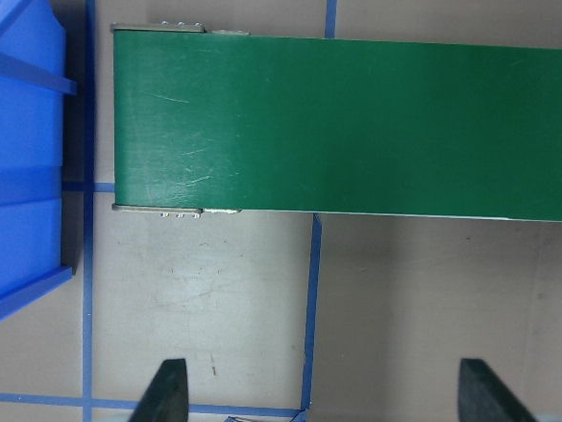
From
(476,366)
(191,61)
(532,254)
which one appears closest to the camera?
(476,366)

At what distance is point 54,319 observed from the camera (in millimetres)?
484

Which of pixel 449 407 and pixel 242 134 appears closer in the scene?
pixel 242 134

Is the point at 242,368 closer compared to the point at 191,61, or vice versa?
the point at 191,61

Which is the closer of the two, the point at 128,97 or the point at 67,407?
the point at 128,97

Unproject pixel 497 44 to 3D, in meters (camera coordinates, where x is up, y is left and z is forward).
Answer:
(0.168, -0.218, 0.443)

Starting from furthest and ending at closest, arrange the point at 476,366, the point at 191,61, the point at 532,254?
the point at 532,254, the point at 191,61, the point at 476,366

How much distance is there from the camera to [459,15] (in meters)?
0.440

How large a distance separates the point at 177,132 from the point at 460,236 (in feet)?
1.005

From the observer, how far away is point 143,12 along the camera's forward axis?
445mm

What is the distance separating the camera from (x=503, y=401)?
116mm

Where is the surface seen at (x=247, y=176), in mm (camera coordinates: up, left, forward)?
(31, 30, 394)

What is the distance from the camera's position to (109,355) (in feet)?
1.601

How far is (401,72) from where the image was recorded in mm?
382

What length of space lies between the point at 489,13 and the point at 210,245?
36.9 cm

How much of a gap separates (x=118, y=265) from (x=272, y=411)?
0.757 feet

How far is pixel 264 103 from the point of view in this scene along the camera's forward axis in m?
0.387

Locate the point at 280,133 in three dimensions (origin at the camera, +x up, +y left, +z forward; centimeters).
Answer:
(6.8, 0.1, 38.9)

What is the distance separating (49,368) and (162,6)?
40.1 cm

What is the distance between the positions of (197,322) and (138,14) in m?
0.321

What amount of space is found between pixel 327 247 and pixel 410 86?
182mm

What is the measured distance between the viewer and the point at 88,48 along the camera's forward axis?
0.449 meters

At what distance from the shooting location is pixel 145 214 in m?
0.469
